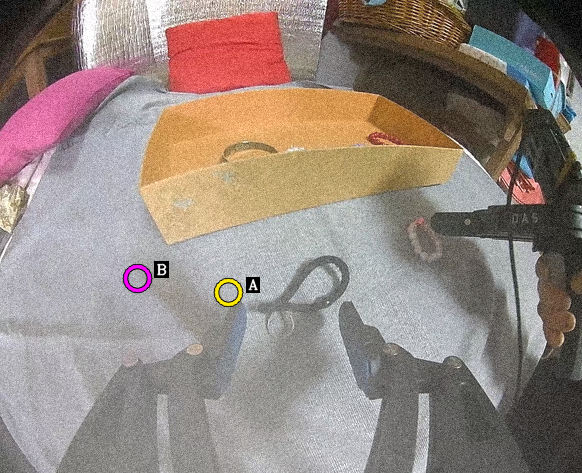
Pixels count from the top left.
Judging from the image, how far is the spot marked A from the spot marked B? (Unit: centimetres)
8.2cm
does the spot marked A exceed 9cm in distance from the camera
Yes
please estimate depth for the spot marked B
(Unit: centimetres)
15.0cm
